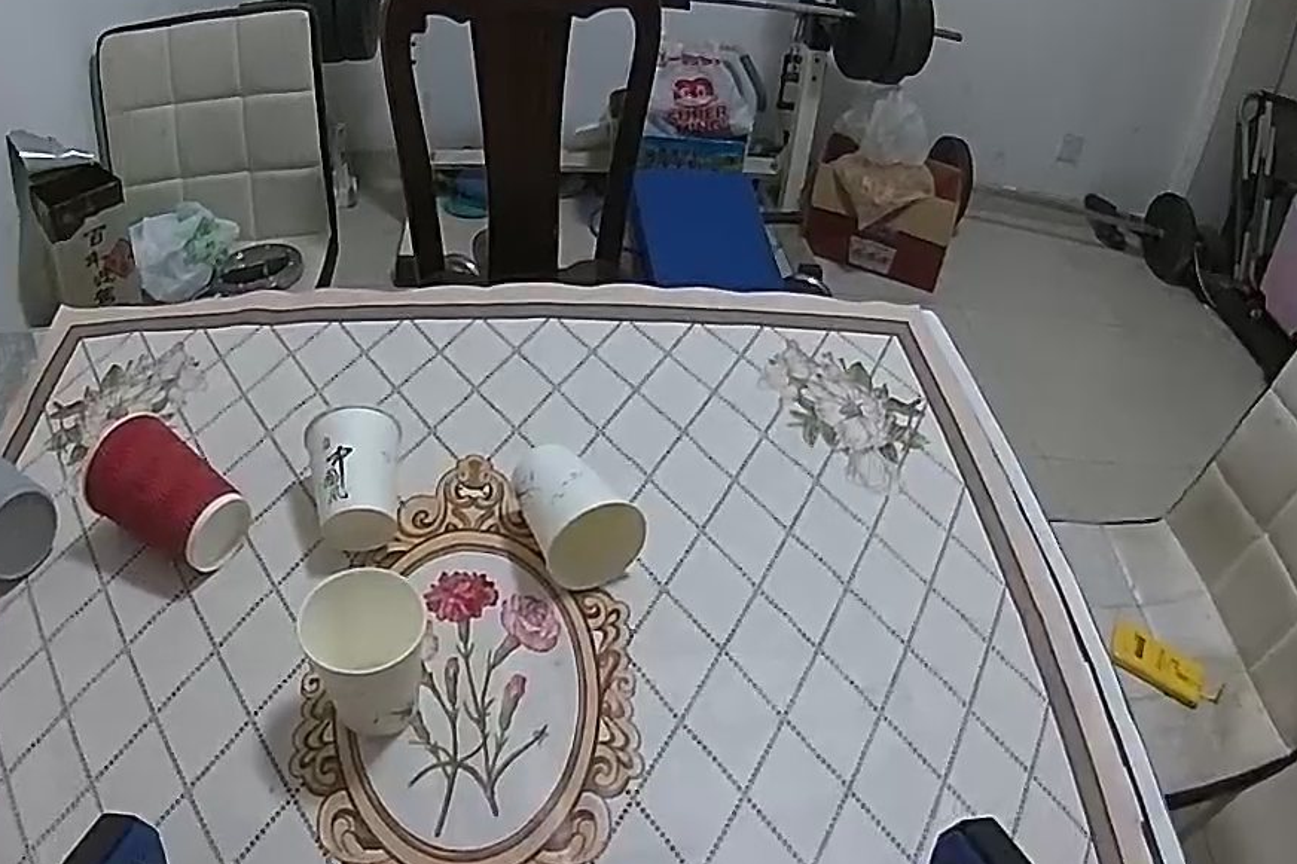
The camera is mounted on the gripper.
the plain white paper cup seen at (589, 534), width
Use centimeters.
6.2 centimeters.
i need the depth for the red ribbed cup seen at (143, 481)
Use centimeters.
59.9 centimeters.
